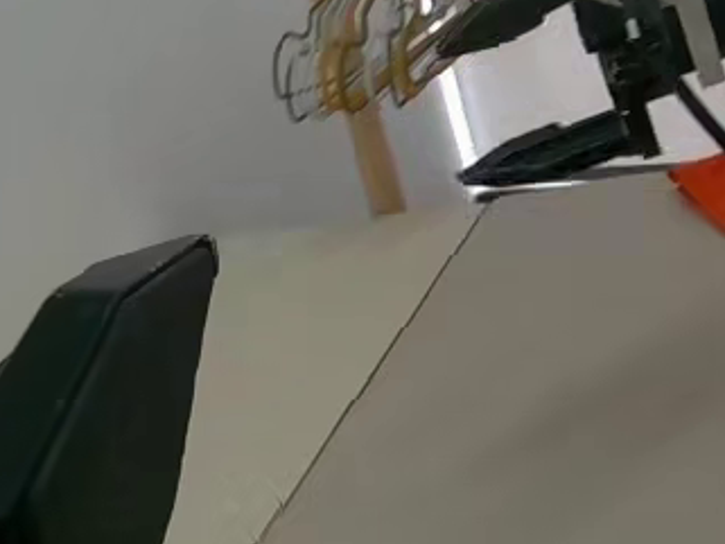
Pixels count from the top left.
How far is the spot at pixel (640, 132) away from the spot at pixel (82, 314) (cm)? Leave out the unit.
31.6
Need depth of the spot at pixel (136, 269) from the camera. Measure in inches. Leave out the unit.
3.4
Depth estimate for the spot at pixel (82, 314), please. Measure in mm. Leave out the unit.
77
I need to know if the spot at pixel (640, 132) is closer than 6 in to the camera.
No
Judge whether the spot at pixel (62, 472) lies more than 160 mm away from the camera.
No
